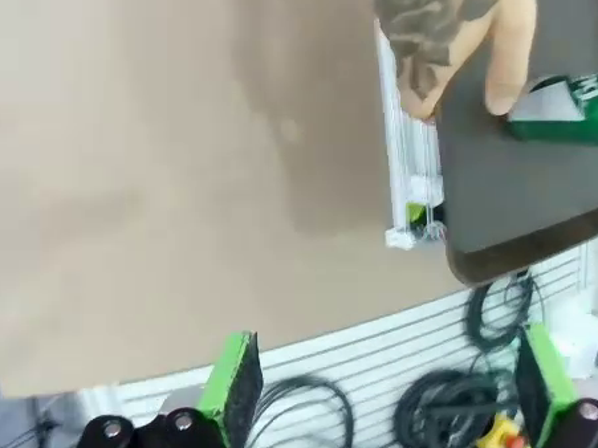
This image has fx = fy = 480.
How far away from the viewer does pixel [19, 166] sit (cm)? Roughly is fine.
42 centimetres

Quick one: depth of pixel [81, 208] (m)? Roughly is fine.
0.45 metres

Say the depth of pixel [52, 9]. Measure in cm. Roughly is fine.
40 centimetres

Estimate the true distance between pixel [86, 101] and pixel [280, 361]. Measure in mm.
466 millimetres

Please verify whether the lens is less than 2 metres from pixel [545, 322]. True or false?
true

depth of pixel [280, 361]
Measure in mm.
709 millimetres

